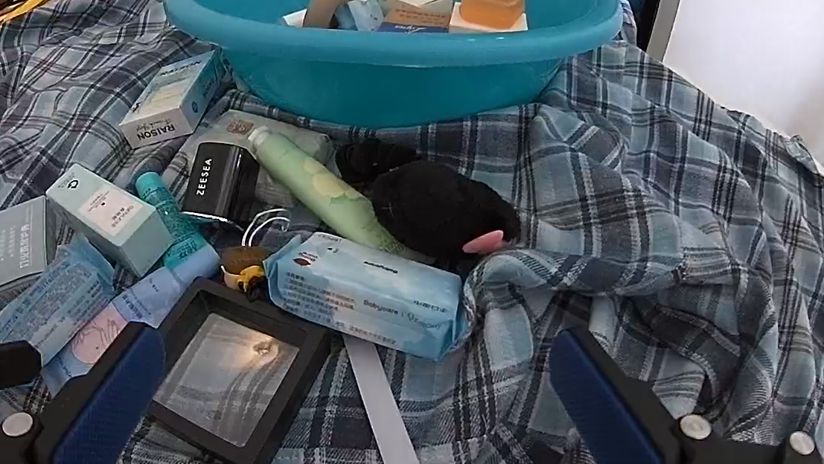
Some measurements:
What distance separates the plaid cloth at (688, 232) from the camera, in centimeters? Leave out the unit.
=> 16
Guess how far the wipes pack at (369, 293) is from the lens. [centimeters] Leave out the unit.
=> 17
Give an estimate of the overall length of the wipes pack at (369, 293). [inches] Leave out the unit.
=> 3
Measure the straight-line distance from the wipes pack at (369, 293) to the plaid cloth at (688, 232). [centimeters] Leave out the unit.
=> 15
